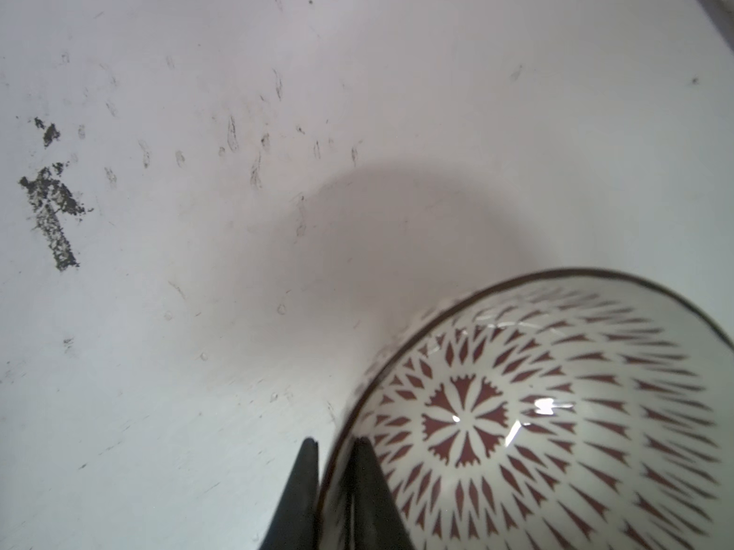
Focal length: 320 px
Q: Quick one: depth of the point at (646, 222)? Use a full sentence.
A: The distance between the lens and the point at (646, 222) is 144 mm.
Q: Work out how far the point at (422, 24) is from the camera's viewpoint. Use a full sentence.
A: Relative to the camera, the point at (422, 24) sits at a depth of 142 mm.
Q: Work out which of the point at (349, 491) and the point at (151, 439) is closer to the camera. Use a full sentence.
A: Between the point at (349, 491) and the point at (151, 439), the one that comes first in depth is the point at (349, 491).
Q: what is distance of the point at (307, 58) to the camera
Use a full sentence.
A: The distance from the camera to the point at (307, 58) comes out to 140 mm.
